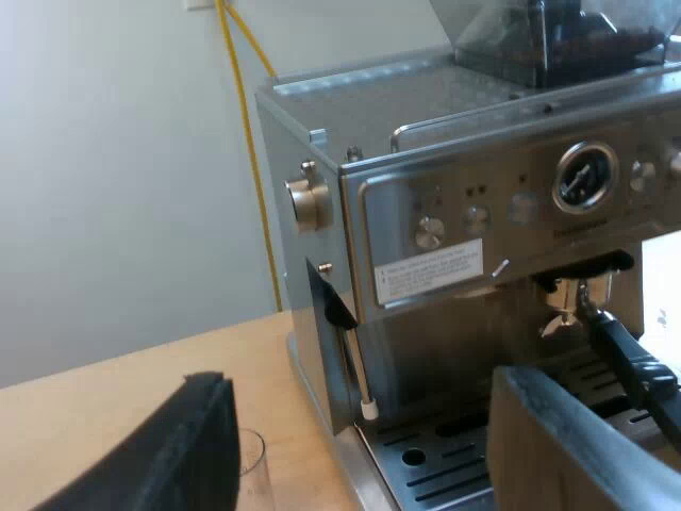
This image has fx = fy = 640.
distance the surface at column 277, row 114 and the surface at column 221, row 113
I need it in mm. It's about 739 mm.
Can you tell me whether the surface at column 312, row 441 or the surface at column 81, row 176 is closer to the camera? The surface at column 312, row 441 is closer.
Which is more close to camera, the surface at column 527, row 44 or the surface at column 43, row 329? I'd say the surface at column 527, row 44.
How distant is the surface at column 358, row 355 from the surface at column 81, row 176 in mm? ~826 mm
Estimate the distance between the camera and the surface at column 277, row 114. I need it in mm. Its depth is about 469 mm.
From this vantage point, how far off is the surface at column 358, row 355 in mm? That's 498 mm.
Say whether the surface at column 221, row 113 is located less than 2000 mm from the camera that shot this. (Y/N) Y
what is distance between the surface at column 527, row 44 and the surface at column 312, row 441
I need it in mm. Roughly 399 mm.
